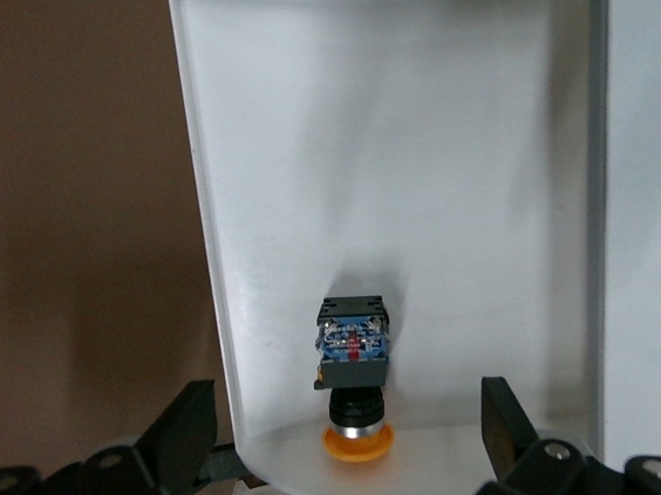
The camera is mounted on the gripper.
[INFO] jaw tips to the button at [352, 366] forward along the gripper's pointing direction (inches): 2.1
